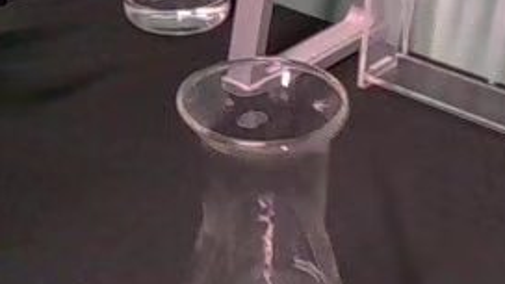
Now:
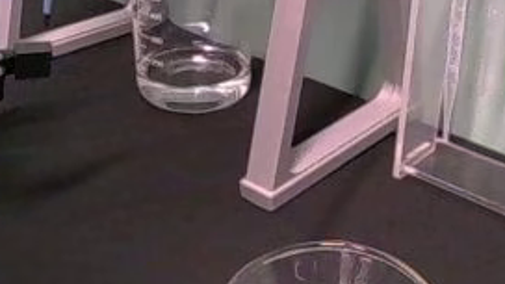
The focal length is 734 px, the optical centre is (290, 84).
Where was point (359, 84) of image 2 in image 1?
[328, 11]
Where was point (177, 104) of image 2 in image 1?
[162, 28]
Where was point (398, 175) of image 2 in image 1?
[362, 84]
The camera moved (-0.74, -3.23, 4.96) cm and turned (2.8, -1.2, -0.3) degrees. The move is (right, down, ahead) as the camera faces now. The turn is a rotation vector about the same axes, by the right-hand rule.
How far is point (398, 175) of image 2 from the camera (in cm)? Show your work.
In image 1: (362, 84)
Lens distortion: small
Without the rotation = (362, 84) rotated by (-2.8, 1.2, 0.3) degrees = (378, 120)
Disparity in y = 120 - 175 = -55 px
Pixels from centre = 120 - 84 = 36 px
Depth = (focal length × move down - pixels from centre × move ahead) / disparity = (734 × (-3.23) - 36 × 4.96) / (-55) = (-2370.82 - 178.56) / (-55) = -2549.38 / (-55) = 46.4 cm
